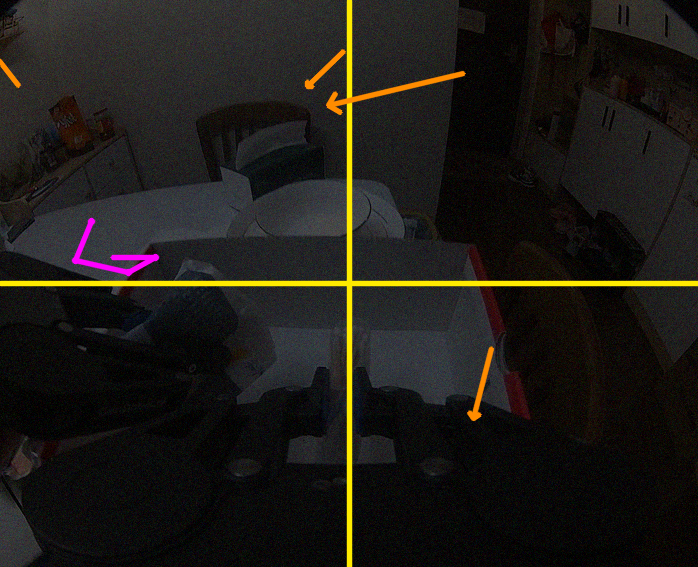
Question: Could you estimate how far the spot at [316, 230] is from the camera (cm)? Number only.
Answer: 33.8

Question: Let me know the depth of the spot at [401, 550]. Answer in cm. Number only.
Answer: 3.7

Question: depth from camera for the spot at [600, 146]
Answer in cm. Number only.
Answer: 135.7

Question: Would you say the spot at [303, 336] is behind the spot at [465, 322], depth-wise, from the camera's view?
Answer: yep

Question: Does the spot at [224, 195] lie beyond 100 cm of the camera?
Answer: nope

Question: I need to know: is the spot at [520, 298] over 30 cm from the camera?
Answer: yep

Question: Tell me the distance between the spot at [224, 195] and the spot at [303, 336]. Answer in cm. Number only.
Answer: 34.6

